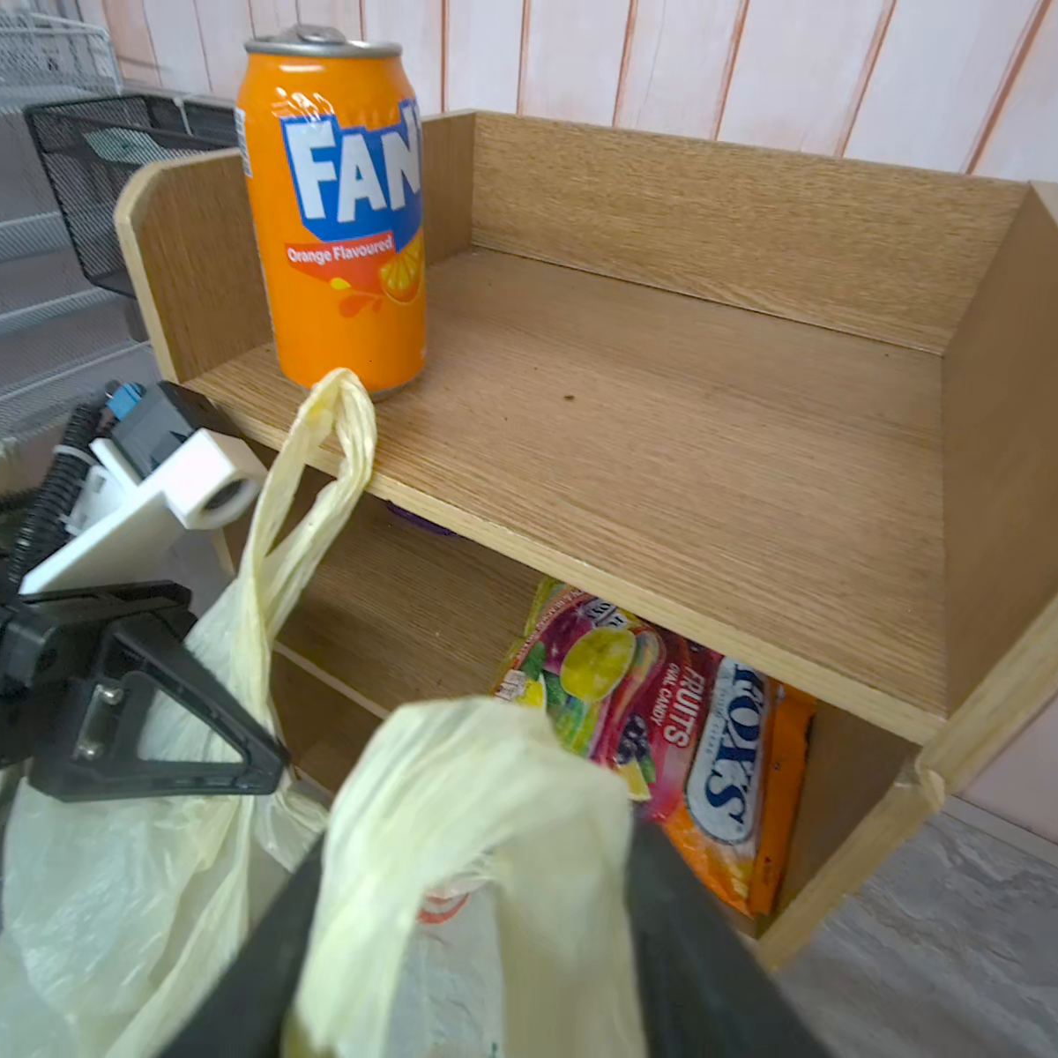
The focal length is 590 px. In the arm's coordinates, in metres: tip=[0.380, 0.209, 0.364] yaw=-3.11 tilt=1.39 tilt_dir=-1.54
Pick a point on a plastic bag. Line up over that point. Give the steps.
Plastic bag: at (137, 883)
Going straight down, the gripper lands at: (480, 856)
Offset right in the image ≈ -0.119 m
Offset up in the image ≈ 0.051 m (measured in the arm's xy plane; from this camera angle, the point appears below the landing spot)
Image right, in the arm's axes = (cos(yaw), sin(yaw)) = (cos(-3.11), sin(-3.11)) = (-1.000, -0.032)
Image up, in the arm's axes = (-sin(yaw), cos(yaw)) = (0.032, -1.000)
Move = offset right × image right + offset up × image up = -0.119 × (-1.000, -0.032) + 0.051 × (0.032, -1.000) = (0.121, -0.047) m
New position = tip + move = (0.380, 0.209) + (0.121, -0.047) = (0.501, 0.162) m
Length of the move = √(0.121² + (-0.047)²) = 0.130 m
Lined up before the move (within 0.02 m)? 0.130 ≥ 0.02, so no
